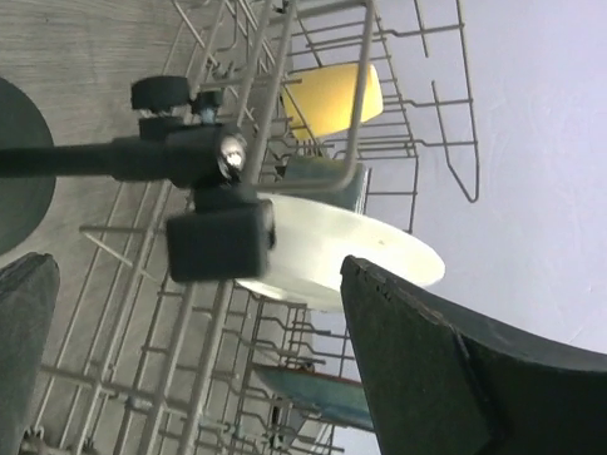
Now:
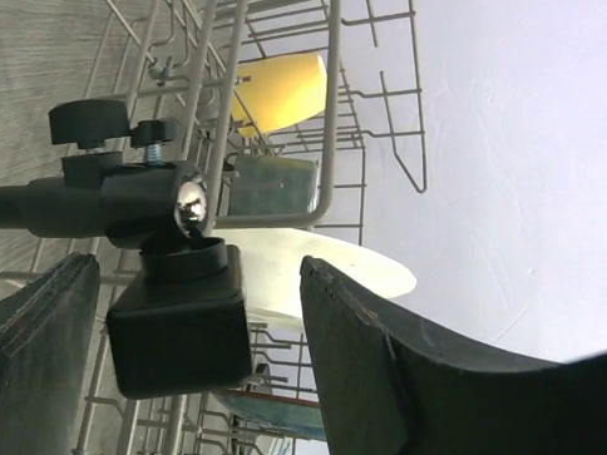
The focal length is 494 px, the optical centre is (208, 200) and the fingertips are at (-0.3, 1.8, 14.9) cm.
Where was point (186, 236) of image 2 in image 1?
[226, 178]
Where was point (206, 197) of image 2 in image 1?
[245, 154]
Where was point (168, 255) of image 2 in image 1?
[212, 189]
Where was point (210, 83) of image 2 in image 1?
[261, 76]
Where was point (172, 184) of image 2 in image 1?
[217, 137]
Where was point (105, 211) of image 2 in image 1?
[168, 158]
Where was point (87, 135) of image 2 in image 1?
[158, 101]
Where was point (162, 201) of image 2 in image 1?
[209, 149]
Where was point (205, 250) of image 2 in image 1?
[240, 187]
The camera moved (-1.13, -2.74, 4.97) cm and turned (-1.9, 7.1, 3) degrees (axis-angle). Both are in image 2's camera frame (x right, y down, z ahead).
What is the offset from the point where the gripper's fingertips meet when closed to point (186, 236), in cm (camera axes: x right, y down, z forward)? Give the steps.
In image 1: (226, 178)
Lens distortion: small
With the camera's turn undone = (226, 178) rotated by (1.9, -7.1, -3) degrees = (163, 162)
Parallax in y = 162 − 236 = -74 px
Pixels from centre = 162 − 200 = -38 px
Depth = (focal length × move down − pixels from centre × move ahead) ÷ parallax = (494 × (-2.74) − (-38) × 4.97) ÷ (-74) = (-1353.56 − (-188.86)) ÷ (-74) = -1164.7 ÷ (-74) = 15.7 cm
Right of the camera = (x − centre x) × depth ÷ focal length = (186 − 208) × 15.7 ÷ 494 = -0.7 cm
Down from the camera = (y − centre y) × depth ÷ focal length = (236 − 200) × 15.7 ÷ 494 = 1.1 cm
Offset = (right, down, depth) − fingertips = (-0.7, 1.1, 15.7) − (-0.3, 1.8, 14.9) = (-0.4, -0.7, 0.8) cm
If I closed now, would that point be between the fingertips? maybe
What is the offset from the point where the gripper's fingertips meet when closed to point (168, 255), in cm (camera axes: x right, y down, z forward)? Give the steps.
In image 1: (212, 189)
Lens distortion: small
With the camera's turn undone = (212, 189) rotated by (1.9, -7.1, -3) degrees = (149, 174)
Parallax in y = 174 − 255 = -81 px
Pixels from centre = 174 − 200 = -26 px
Depth = (focal length × move down − pixels from centre × move ahead) ÷ parallax = (494 × (-2.74) − (-26) × 4.97) ÷ (-81) = (-1353.56 − (-129.22)) ÷ (-81) = -1224.34 ÷ (-81) = 15.1 cm
Right of the camera = (x − centre x) × depth ÷ focal length = (168 − 208) × 15.1 ÷ 494 = -1.2 cm
Down from the camera = (y − centre y) × depth ÷ focal length = (255 − 200) × 15.1 ÷ 494 = 1.7 cm
Offset = (right, down, depth) − fingertips = (-1.2, 1.7, 15.1) − (-0.3, 1.8, 14.9) = (-0.9, -0.1, 0.2) cm
If I closed now, would that point be between the fingertips? yes
